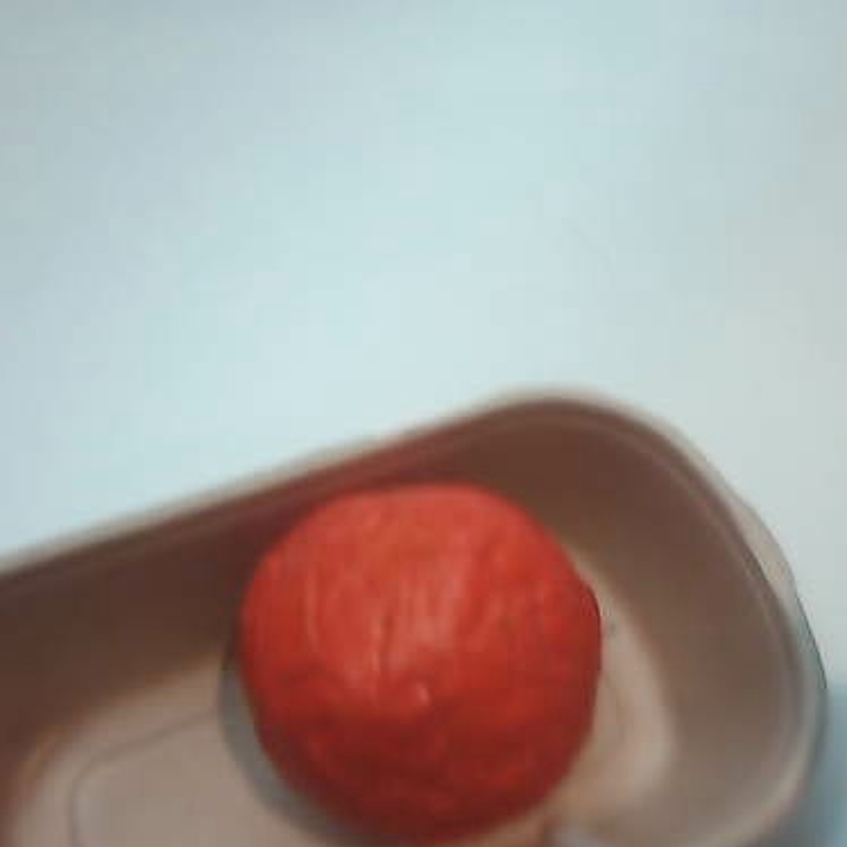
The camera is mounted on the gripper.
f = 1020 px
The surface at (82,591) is 4 centimeters above the table.
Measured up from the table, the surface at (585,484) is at 3 centimeters.
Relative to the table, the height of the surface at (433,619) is 7 centimeters.
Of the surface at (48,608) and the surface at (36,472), the surface at (36,472) is lower.
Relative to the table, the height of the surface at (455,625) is 7 centimeters.
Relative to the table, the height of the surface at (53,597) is 4 centimeters.
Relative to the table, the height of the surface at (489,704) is 7 centimeters.
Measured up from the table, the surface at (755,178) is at 0 centimeters.
